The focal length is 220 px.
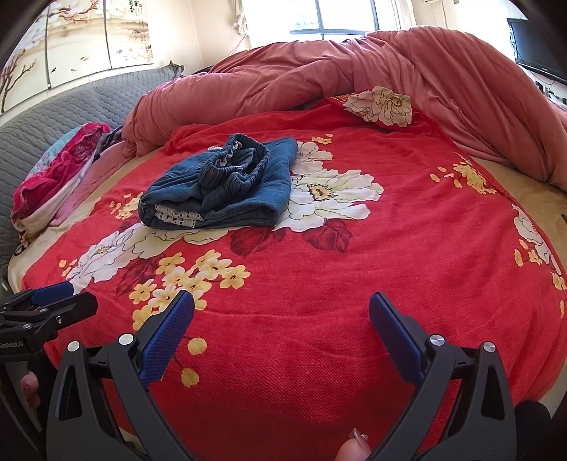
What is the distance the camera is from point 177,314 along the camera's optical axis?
9.2 centimetres

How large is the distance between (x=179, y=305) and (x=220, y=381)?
4.8 centimetres

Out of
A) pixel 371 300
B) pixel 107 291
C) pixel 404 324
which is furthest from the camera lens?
pixel 107 291

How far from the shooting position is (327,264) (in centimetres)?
15.7

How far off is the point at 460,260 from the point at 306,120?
0.467 meters

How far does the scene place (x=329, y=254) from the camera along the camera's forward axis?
0.544 ft

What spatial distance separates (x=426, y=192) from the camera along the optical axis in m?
0.217

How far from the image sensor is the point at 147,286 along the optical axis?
16.0 cm

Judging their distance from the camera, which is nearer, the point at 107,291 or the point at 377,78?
the point at 107,291

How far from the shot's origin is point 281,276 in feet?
0.508

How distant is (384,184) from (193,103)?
24.50 inches

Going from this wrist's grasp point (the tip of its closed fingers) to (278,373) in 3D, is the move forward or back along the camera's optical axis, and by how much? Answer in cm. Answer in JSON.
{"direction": "back", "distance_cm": 3.4}

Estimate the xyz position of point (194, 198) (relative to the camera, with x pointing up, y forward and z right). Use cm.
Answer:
(4.0, 22.8, -9.7)

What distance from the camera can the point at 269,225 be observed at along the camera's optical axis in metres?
0.211

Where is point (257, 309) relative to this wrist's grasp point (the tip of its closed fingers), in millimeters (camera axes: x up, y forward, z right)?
(-12, 4, -17)

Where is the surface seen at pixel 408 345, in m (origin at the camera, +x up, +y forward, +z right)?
(-0.043, 0.065, 0.049)

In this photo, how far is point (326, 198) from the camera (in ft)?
0.783

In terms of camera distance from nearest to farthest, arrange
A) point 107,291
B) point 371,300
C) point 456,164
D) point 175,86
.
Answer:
point 371,300, point 107,291, point 456,164, point 175,86

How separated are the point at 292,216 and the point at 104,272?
0.725 feet

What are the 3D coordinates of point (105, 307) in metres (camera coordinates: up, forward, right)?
(-0.067, 0.143, -0.161)

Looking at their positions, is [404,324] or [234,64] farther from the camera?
[234,64]

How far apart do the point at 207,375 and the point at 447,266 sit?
0.575 ft

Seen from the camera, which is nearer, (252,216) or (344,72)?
(252,216)

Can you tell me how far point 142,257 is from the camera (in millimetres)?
201

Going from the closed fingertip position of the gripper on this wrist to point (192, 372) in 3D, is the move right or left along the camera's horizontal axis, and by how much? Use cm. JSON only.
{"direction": "left", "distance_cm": 5.3}

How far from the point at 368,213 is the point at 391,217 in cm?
2.4

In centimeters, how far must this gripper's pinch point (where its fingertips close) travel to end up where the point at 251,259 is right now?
5.4
